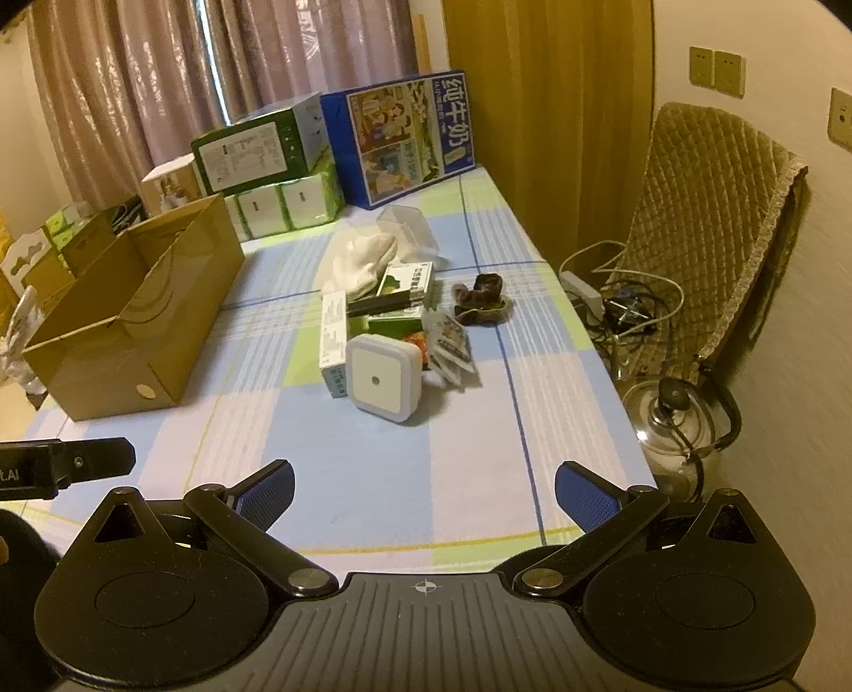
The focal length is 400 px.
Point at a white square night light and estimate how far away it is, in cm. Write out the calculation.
Position in the image: (381, 381)
Edges: (382, 418), (385, 336)
Span in pixels = sqrt((385 - 382)^2 + (418 - 336)^2) = 82 px
Real span ≈ 7.2 cm
Distance = focal length * real span / span in pixels = 400 * 7.2 / 82 = 35.1 cm
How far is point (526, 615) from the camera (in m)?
0.049
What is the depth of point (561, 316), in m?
0.416
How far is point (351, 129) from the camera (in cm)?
57.4
